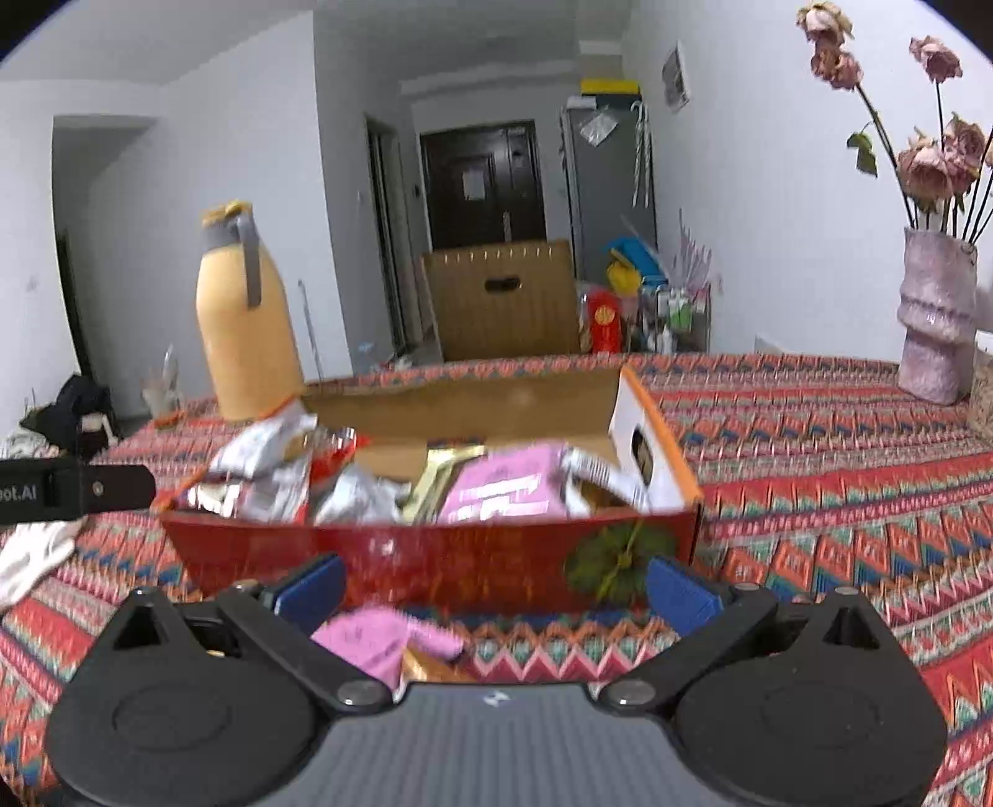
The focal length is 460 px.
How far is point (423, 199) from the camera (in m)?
4.269
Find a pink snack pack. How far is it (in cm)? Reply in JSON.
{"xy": [515, 483], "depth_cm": 25.5}
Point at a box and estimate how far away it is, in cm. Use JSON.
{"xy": [504, 301], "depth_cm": 114.7}
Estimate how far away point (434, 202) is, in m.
4.319
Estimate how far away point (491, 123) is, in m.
3.808
